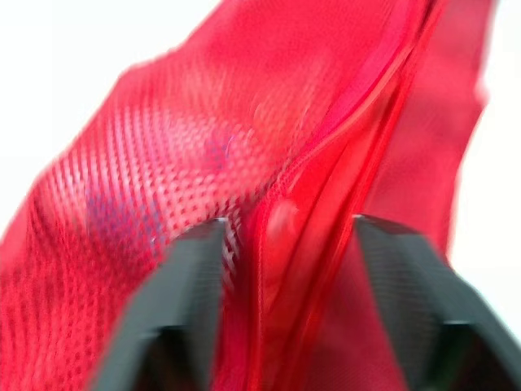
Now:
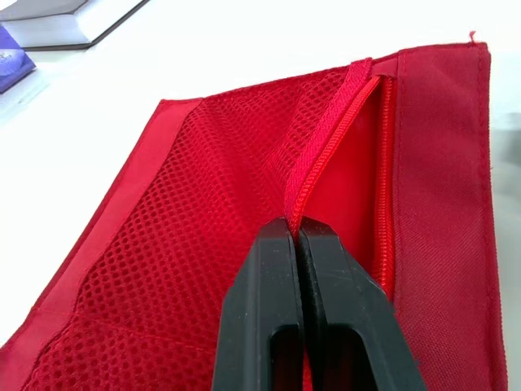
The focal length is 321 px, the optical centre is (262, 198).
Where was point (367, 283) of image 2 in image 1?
on the gripper
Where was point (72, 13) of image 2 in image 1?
out of view
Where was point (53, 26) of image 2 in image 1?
out of view
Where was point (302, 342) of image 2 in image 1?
on the gripper
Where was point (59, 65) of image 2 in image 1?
out of view
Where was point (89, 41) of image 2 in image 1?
out of view
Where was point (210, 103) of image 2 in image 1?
out of view
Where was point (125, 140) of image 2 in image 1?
out of view
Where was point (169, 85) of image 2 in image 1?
out of view
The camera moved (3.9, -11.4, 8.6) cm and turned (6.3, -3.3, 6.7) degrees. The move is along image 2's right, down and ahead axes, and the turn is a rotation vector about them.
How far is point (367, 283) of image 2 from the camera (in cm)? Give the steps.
Same point in image 1: it moves with the camera, so can't triangulate
Depth by eye ≈ 6.4 cm
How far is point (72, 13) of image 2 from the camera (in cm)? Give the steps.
Same point in image 1: out of view, so can't triangulate
Depth by eye ≈ 32.2 cm
